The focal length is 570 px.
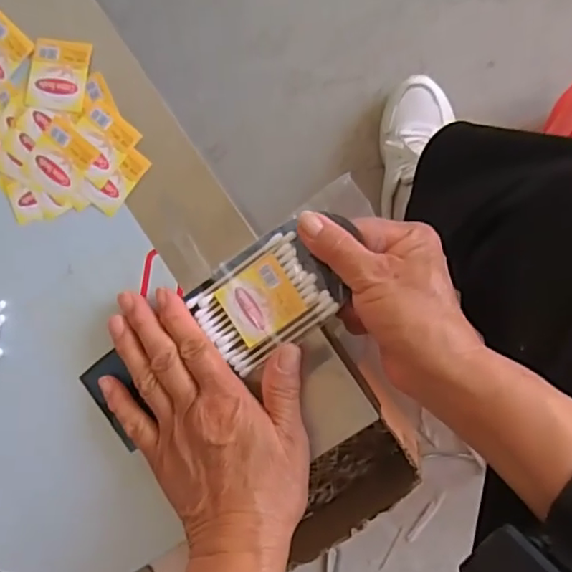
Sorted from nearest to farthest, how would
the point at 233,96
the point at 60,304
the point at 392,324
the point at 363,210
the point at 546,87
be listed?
1. the point at 392,324
2. the point at 363,210
3. the point at 60,304
4. the point at 546,87
5. the point at 233,96

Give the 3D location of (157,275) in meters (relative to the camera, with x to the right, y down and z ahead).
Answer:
(-0.080, -0.006, 0.354)

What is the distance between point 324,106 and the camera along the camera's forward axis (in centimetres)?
78.9

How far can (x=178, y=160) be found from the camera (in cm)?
34.9

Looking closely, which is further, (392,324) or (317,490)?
(317,490)

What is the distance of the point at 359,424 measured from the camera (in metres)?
0.334

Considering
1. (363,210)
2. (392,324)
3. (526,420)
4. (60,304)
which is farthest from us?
(60,304)

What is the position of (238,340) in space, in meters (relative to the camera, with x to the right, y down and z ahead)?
(-0.029, 0.033, 0.344)

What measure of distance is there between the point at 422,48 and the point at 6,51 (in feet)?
1.874

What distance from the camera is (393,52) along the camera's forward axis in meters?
0.778

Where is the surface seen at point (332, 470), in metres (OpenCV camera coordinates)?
(0.062, 0.249, 0.768)

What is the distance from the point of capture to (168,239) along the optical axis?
0.353m

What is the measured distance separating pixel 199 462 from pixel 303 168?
1.822 ft

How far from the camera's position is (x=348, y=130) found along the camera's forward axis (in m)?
0.786

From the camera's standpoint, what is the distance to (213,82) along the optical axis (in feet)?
2.709

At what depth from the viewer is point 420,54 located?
778 millimetres

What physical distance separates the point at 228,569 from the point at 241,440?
0.064m

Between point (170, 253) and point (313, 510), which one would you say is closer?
point (170, 253)

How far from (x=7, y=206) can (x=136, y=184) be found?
9.1 cm

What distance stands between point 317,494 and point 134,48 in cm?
69.3

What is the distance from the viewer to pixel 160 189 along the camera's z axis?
35.2cm

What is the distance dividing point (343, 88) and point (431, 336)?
1.889 ft

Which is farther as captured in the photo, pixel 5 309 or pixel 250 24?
pixel 250 24
